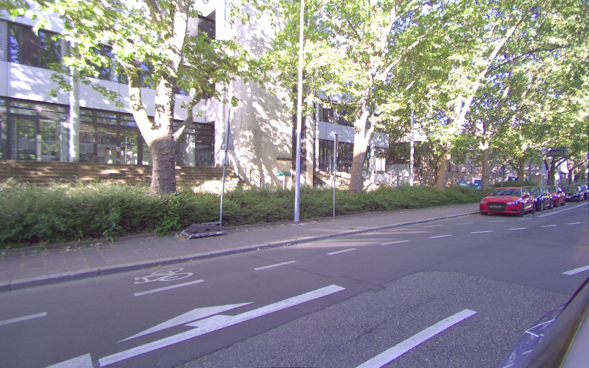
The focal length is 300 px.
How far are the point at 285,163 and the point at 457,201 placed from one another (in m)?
11.3

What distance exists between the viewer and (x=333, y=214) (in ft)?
39.6

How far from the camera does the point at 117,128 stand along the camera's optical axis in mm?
18750

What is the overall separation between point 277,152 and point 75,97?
1112cm

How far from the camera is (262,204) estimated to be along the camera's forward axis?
10454mm

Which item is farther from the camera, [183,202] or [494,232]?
[494,232]

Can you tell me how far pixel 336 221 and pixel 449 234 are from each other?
3662 millimetres

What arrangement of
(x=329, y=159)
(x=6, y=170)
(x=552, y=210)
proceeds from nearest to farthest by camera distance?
(x=6, y=170) → (x=552, y=210) → (x=329, y=159)

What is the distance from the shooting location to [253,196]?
36.7 feet

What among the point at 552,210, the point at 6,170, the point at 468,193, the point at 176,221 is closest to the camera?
the point at 176,221

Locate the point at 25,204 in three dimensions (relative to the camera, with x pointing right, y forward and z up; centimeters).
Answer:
(-547, 628, -47)

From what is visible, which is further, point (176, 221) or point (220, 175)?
point (220, 175)

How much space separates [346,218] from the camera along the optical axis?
39.4 feet

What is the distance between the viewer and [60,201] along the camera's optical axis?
275 inches

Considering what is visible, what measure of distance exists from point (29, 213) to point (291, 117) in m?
16.5

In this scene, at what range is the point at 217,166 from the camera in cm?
1837

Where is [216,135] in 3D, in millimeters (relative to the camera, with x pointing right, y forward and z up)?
(-5040, 20669, 2920)

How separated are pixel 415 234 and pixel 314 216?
363 cm

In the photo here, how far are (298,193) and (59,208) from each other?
658 cm

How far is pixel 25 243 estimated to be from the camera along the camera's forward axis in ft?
20.6

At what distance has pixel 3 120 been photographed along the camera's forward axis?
1544 cm

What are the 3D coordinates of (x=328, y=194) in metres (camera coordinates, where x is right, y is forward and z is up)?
(1.64, 13.23, -0.61)

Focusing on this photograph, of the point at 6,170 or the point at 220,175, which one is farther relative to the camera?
the point at 220,175
